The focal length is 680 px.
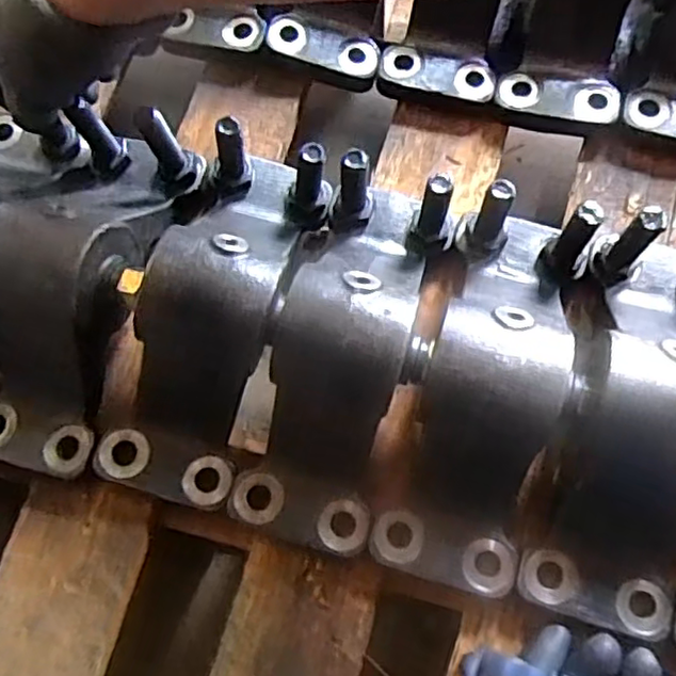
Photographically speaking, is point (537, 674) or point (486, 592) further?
point (486, 592)

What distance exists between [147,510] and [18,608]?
0.089m

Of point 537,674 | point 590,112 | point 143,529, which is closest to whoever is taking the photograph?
point 537,674

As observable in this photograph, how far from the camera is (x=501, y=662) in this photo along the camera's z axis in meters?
0.348

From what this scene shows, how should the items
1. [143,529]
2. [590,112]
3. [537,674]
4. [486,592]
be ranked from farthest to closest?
[590,112]
[143,529]
[486,592]
[537,674]

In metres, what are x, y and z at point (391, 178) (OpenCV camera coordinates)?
(0.037, -0.109, 0.463)

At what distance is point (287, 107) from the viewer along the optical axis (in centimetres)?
48.8

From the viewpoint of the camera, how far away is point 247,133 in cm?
48.1

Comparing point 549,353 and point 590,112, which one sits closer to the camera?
point 549,353

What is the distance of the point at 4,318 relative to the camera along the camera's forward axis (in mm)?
387

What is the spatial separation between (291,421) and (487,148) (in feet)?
0.780

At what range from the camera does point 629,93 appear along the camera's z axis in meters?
0.451

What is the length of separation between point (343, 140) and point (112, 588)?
432 mm

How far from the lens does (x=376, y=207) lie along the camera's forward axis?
0.436 metres

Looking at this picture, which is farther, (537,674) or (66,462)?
(66,462)

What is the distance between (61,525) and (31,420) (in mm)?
65

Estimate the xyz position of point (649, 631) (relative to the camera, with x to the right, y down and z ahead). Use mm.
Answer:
(166, 156, 360)

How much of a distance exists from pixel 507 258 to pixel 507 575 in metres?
0.188

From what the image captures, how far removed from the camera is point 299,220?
44.5 cm

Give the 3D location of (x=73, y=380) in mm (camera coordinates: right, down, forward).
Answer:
(-153, 24, 391)

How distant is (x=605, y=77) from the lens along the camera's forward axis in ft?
1.487

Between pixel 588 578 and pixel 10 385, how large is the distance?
0.351 metres

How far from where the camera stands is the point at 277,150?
0.481 meters
